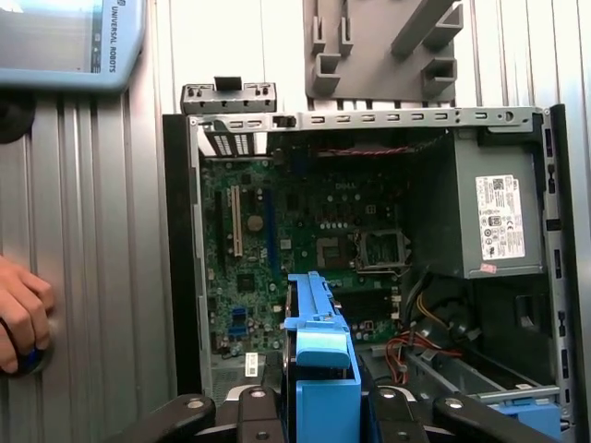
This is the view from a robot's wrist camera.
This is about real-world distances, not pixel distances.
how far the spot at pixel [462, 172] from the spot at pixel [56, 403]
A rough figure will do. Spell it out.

fifty-four centimetres

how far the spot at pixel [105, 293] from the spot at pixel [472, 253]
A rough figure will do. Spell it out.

forty-two centimetres

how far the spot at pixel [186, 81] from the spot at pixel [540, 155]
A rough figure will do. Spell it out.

forty-one centimetres

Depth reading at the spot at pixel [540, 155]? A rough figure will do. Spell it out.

thirty-three centimetres

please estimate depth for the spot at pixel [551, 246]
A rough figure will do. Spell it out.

thirty-three centimetres

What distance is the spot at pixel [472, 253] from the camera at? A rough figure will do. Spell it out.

thirty-four centimetres

